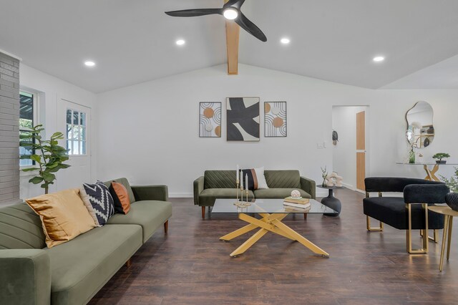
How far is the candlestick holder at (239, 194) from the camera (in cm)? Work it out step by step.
Endpoints: (242, 180), (237, 206)
Real size ≈ 33.2 cm
Size in the image = √((242 − 237)² + (206 − 180)²) = 26 px
Focal length ≈ 240 px
Distance from the camera = focal length × real size ÷ size in the image = 240 × 33.2 ÷ 26 = 306.5 cm
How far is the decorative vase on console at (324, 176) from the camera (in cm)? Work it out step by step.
Endpoints: (324, 166), (325, 186)
Real size ≈ 35.1 cm
Size in the image = √((325 − 324)² + (186 − 166)²) = 20 px
Distance from the camera = focal length × real size ÷ size in the image = 240 × 35.1 ÷ 20 = 421.2 cm
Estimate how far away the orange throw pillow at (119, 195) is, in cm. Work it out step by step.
Endpoints: (115, 181), (124, 214)
Real size ≈ 38.3 cm
Size in the image = √((124 − 115)² + (214 − 181)²) = 34 px
Distance from the camera = focal length × real size ÷ size in the image = 240 × 38.3 ÷ 34 = 270.4 cm
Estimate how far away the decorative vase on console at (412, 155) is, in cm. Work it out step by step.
Endpoints: (412, 147), (411, 163)
Real size ≈ 36.7 cm
Size in the image = √((412 − 411)² + (163 − 147)²) = 16 px
Distance from the camera = focal length × real size ÷ size in the image = 240 × 36.7 ÷ 16 = 550.5 cm
